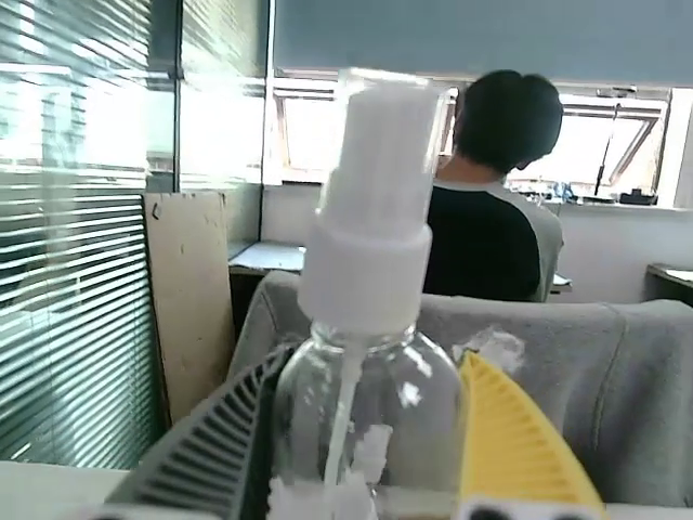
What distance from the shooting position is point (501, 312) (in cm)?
47.1

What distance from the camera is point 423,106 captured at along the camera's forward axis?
0.078m

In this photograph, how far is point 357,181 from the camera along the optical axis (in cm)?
8.2

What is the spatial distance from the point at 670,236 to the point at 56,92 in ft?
7.726

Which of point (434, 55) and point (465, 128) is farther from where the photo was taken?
point (434, 55)

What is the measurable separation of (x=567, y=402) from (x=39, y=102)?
2.733 feet

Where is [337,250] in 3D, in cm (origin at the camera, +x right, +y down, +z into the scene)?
(-0.2, -0.2, 8.5)

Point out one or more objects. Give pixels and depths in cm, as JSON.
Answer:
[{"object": "bottle", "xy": [368, 423], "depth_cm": 9.1}]

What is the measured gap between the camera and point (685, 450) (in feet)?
1.587

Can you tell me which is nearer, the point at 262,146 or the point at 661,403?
the point at 661,403

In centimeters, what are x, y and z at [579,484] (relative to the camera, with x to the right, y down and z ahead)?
(3.7, 3.6, 7.9)

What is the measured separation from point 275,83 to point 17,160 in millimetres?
1594

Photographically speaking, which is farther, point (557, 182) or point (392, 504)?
point (557, 182)

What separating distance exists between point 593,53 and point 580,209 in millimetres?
663

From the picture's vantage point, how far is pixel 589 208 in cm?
218.0

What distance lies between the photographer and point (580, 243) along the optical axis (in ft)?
7.230

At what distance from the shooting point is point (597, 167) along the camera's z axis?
2.226m

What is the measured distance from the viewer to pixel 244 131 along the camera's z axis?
5.729 ft
